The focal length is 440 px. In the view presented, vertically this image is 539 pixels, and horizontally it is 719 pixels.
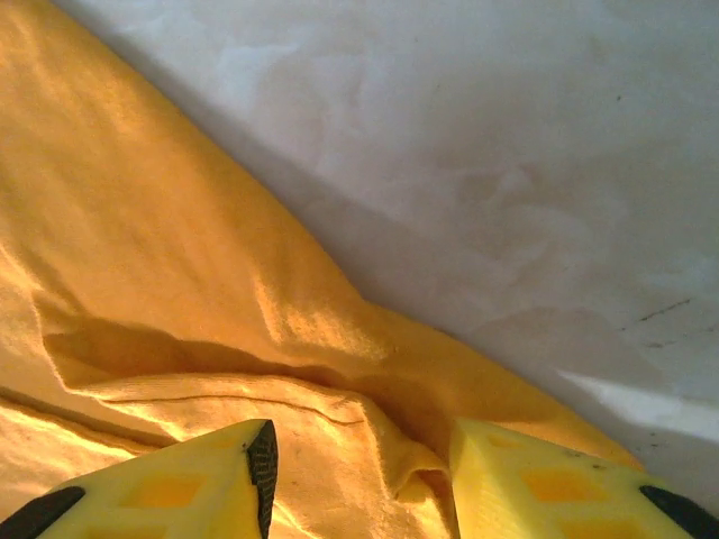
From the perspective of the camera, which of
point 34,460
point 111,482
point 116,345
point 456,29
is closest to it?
point 111,482

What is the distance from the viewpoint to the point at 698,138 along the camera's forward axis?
0.083 meters

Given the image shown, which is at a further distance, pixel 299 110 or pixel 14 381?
pixel 14 381

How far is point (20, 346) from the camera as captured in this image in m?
0.176

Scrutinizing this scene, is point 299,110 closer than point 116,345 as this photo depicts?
Yes

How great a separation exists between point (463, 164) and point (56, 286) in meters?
0.133

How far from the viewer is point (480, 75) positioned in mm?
92

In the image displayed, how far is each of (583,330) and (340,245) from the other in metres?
0.062

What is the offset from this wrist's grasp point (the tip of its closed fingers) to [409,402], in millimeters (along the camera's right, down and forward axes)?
(12, -2, 20)

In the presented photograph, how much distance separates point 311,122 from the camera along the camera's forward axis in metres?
0.107

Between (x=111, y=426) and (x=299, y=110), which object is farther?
(x=111, y=426)

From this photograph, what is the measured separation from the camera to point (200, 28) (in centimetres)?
10.9

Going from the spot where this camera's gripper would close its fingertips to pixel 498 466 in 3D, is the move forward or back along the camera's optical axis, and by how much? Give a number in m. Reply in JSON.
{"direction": "back", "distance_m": 0.024}

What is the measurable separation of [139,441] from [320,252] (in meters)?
0.118

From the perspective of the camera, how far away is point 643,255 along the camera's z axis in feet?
0.305

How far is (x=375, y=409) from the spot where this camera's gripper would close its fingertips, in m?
0.018

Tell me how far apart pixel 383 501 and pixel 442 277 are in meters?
0.063

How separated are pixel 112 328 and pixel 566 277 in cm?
13.3

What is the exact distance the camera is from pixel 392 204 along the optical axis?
10.7 centimetres

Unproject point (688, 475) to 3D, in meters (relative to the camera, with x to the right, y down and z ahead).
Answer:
(0.079, 0.048, 0.105)

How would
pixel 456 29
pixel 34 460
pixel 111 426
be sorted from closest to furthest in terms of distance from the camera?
1. pixel 456 29
2. pixel 111 426
3. pixel 34 460

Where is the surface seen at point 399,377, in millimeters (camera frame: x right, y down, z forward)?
(10, 26, 112)

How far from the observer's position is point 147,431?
166 mm

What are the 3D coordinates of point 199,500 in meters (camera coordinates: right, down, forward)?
(-0.022, 0.032, 0.061)

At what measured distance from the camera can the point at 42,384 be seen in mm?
179

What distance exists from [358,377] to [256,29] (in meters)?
0.089

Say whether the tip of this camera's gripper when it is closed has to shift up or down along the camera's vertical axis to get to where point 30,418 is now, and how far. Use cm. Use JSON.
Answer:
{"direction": "down", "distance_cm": 2.5}
